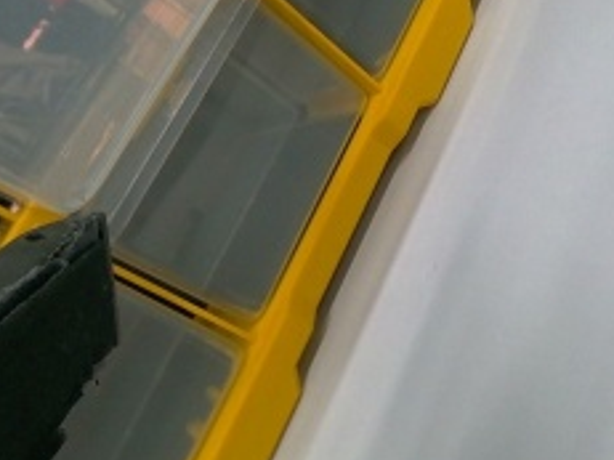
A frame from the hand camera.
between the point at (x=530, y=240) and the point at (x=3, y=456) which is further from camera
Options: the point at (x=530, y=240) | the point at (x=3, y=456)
the point at (x=530, y=240)
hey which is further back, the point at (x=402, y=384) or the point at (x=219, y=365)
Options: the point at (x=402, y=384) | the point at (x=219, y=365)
the point at (x=219, y=365)
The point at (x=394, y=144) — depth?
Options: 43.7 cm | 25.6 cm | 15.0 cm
25.6 cm
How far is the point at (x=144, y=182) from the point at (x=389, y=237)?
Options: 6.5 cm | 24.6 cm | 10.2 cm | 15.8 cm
10.2 cm
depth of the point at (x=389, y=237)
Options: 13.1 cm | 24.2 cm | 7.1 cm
24.2 cm
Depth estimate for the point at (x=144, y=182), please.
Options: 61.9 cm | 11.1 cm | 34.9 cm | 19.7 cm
19.7 cm
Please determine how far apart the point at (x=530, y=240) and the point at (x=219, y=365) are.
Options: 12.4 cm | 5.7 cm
12.4 cm
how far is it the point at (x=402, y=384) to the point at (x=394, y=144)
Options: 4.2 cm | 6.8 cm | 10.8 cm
10.8 cm
